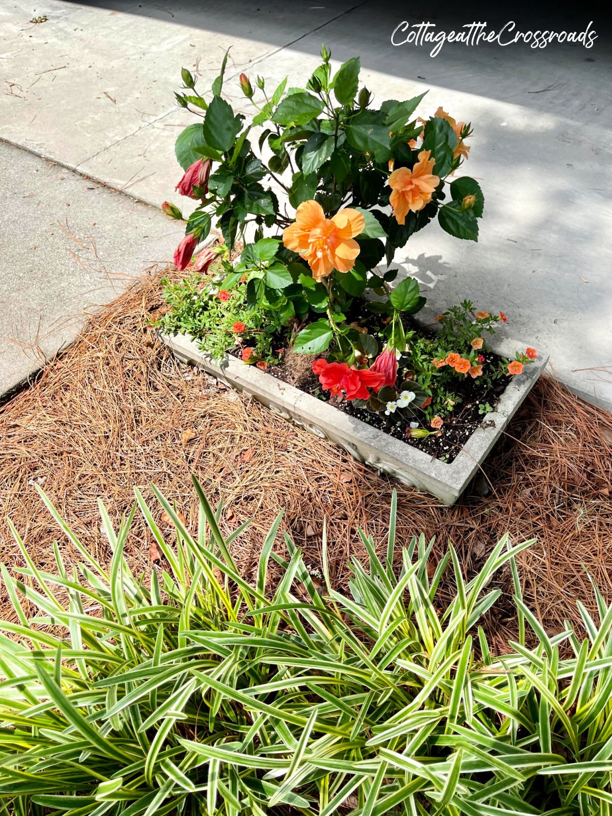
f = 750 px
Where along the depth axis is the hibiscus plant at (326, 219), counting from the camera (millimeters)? Around 1345 millimeters
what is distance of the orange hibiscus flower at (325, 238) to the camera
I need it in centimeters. Around 120.6 centimeters
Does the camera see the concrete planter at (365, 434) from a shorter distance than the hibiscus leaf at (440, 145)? Nope
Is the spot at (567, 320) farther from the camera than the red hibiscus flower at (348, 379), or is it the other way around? The spot at (567, 320)
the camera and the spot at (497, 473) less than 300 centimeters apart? Yep
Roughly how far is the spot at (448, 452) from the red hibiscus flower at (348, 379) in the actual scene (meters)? Around 0.284 meters
